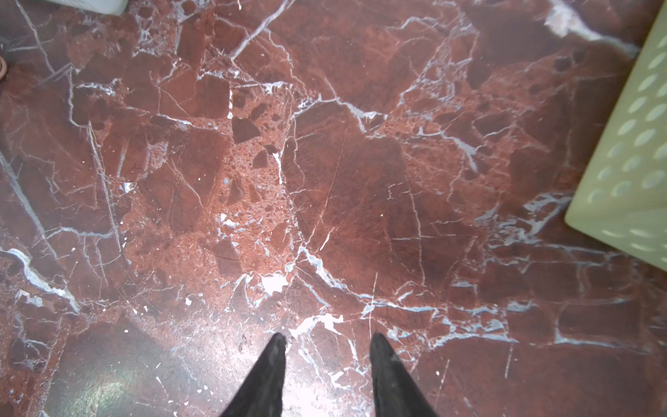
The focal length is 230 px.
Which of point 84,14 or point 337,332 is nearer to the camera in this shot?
point 337,332

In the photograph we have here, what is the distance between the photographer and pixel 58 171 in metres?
0.249

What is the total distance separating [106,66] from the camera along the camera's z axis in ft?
0.849

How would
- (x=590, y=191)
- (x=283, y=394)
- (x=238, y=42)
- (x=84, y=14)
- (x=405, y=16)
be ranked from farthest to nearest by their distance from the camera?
1. (x=84, y=14)
2. (x=238, y=42)
3. (x=405, y=16)
4. (x=283, y=394)
5. (x=590, y=191)

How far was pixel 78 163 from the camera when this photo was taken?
0.807 feet

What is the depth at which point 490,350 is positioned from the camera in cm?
15.8

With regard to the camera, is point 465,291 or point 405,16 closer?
point 465,291

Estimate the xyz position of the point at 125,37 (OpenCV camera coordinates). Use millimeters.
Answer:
(-220, -179, 260)

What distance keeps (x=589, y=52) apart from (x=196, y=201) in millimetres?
328

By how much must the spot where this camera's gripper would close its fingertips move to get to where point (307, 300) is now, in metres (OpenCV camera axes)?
(-0.013, 0.016, 0.090)

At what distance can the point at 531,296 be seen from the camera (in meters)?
0.158

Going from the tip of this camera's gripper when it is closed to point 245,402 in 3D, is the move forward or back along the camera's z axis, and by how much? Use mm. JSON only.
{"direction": "back", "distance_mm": 31}

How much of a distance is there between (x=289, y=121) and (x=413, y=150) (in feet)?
0.353

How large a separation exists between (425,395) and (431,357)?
0.023m

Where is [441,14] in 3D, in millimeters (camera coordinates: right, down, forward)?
(98, -154, 198)

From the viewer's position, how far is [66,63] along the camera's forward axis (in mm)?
271

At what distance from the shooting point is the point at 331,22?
21.6 cm

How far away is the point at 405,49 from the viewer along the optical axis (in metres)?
0.199

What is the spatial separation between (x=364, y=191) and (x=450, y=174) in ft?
0.214

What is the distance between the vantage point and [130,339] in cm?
20.6

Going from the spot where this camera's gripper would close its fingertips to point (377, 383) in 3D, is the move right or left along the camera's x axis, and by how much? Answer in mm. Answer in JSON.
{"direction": "right", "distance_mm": 19}

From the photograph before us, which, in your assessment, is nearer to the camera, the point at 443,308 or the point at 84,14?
the point at 443,308

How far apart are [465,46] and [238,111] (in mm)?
200

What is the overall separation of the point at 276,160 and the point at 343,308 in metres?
0.127

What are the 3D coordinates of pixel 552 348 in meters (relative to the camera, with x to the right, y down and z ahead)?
(0.148, 0.084, 0.152)

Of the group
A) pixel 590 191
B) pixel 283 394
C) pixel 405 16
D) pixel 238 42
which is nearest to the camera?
pixel 590 191

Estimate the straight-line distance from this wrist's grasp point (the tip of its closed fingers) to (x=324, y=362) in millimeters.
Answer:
98
